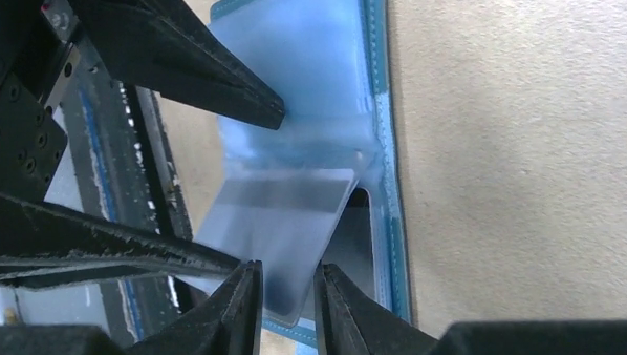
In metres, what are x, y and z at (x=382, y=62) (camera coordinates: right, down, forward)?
(0.024, -0.040, 0.158)

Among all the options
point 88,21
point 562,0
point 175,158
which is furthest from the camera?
point 175,158

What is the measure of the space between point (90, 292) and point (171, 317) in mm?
131

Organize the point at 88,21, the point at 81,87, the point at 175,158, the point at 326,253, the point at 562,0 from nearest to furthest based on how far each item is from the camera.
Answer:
1. the point at 562,0
2. the point at 88,21
3. the point at 326,253
4. the point at 175,158
5. the point at 81,87

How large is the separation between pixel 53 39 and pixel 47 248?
91mm

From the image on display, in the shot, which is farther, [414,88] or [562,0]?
[414,88]

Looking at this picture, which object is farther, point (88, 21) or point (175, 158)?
point (175, 158)

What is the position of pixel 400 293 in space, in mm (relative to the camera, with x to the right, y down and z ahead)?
(30, 41, 163)

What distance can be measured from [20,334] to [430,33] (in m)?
0.142

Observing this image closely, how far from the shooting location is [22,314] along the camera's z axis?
54.8 cm

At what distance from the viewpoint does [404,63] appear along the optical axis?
0.156m

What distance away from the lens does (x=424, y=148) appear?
0.154m

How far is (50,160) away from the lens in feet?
0.548

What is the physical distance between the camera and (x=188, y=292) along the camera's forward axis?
281mm

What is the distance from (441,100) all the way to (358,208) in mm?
49

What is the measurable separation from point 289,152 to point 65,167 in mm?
287

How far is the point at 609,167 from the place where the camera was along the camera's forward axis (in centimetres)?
11.8

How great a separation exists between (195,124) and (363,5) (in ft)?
0.424

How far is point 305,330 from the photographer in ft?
0.632

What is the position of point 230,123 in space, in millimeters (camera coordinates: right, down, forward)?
(-39, -25, 212)

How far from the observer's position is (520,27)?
0.425ft

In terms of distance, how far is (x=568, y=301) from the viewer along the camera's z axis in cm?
12.9

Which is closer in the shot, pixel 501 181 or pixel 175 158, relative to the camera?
pixel 501 181
